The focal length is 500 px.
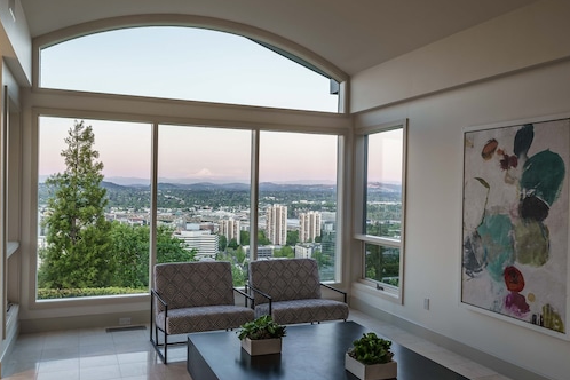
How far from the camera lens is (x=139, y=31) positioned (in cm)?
585

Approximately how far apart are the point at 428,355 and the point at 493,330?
679 millimetres

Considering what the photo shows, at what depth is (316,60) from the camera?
654 cm

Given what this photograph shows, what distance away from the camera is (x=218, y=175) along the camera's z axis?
247 inches

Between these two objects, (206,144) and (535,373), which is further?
(206,144)

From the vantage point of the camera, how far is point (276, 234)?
6.62 m

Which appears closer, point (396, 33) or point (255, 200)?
point (396, 33)

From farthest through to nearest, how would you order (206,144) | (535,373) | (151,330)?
(206,144), (151,330), (535,373)

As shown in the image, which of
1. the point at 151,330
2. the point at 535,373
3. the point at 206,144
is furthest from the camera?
the point at 206,144

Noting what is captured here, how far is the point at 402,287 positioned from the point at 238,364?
2904mm

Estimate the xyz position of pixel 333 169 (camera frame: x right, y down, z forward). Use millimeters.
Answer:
(667, -274, 6936)

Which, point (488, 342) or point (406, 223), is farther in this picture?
point (406, 223)

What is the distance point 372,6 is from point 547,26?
1.61 meters

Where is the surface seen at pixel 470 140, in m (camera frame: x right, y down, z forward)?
(1.76, -0.47, 4.80)

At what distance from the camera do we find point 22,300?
531 cm

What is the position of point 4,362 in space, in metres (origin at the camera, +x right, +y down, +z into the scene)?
(-2.40, 1.47, 4.25)

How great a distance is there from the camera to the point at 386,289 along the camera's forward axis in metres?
6.24

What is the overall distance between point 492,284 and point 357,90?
3111mm

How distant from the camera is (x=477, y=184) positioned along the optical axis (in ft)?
15.4

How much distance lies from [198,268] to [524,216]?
10.2ft

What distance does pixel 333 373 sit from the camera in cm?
333

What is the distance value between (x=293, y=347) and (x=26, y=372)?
225 centimetres

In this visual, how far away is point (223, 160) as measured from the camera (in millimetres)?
6292
